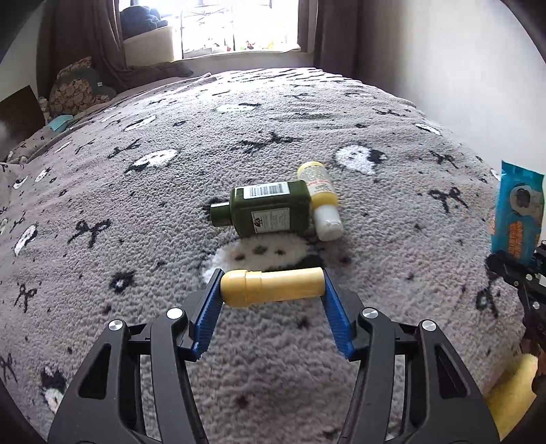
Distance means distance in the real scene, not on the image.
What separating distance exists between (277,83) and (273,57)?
99.4 centimetres

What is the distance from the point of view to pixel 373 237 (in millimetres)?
180

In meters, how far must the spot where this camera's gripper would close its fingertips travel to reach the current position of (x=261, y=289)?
0.029

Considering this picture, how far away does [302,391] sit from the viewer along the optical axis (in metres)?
0.096

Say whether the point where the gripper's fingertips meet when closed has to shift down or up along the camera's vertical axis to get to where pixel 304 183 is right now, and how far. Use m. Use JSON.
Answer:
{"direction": "up", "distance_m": 0.064}

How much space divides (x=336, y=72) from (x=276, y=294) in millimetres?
1743

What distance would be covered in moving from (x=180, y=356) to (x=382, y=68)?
188.4cm

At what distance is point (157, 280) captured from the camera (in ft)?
0.487

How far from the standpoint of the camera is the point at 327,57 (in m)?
1.204

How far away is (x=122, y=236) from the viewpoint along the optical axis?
181 mm

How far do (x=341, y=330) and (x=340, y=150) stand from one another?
0.878 ft

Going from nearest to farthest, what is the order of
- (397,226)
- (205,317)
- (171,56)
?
(205,317)
(397,226)
(171,56)

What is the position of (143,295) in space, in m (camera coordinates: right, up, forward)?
(-0.105, -0.061, 0.138)

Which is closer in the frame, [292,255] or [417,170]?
[292,255]

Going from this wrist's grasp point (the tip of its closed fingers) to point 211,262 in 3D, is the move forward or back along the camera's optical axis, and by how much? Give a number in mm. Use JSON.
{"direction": "forward", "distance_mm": 33}

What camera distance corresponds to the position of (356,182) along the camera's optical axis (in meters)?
0.237

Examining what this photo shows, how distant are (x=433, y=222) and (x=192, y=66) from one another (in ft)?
5.329

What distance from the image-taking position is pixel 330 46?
1136 millimetres

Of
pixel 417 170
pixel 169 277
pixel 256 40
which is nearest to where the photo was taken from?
pixel 169 277

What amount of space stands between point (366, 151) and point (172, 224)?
28.6 cm

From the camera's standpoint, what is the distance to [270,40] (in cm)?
158.5

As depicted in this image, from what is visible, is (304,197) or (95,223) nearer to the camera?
(304,197)

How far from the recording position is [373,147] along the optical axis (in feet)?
0.991

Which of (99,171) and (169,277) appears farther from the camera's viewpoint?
(99,171)

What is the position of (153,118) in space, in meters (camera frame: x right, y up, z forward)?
(-0.304, 0.255, 0.424)

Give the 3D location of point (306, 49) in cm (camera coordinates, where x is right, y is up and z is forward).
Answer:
(25.7, 134.2, 123.8)

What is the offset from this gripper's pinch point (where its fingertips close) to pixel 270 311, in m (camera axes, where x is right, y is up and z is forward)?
(-0.002, -0.029, 0.006)
